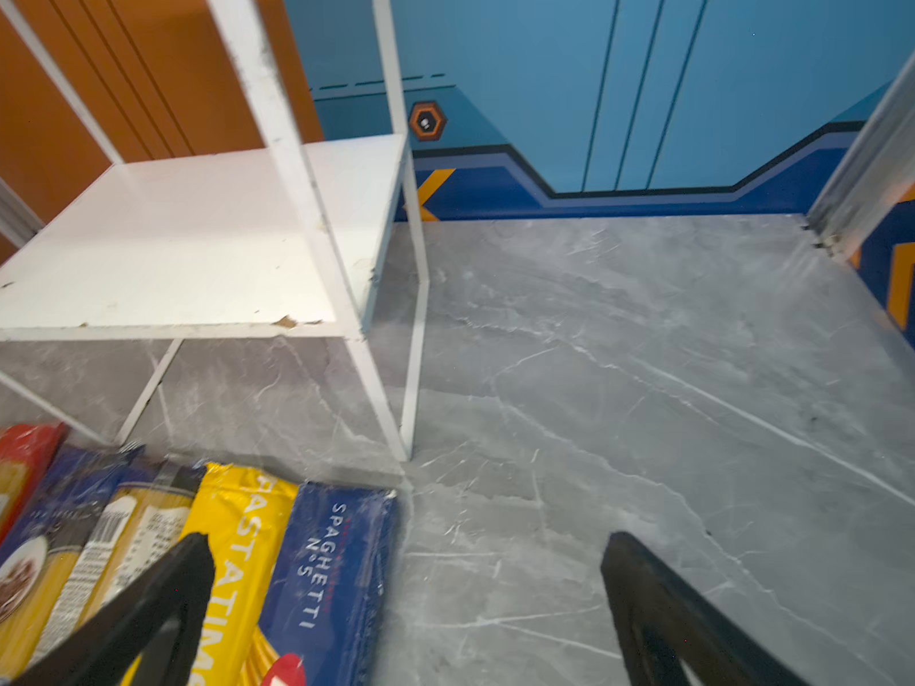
To be in line with the Barilla box at (317, 622), the fingertips should slide 54 millimeters to the left.
Relative to the camera, the Barilla box at (317, 622) sits at a depth of 228 millimeters.
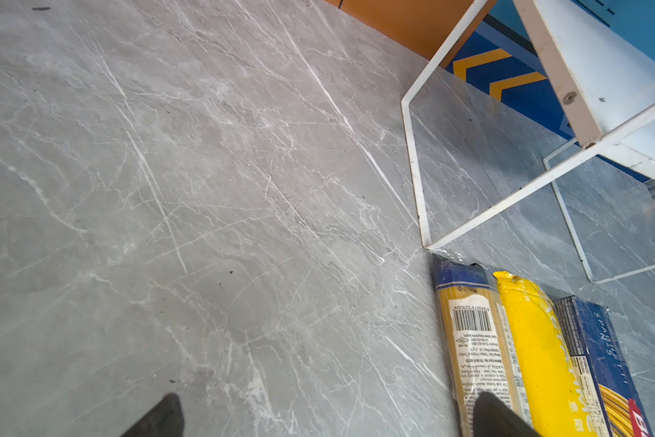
To be in line with the Barilla box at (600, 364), the fingertips should slide 269 millimeters to the right.
Relative to the camera, the Barilla box sits at a depth of 295 millimeters.
